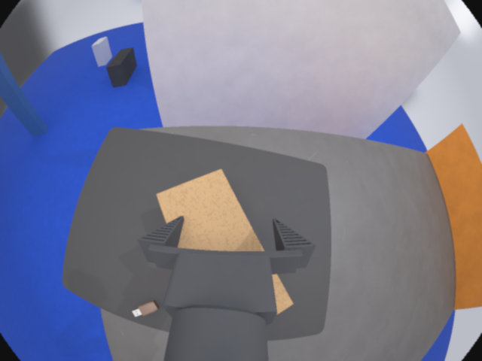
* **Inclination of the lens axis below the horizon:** 64 deg
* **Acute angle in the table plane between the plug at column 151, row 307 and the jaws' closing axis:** 33 deg
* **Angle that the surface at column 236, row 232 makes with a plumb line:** 90 deg
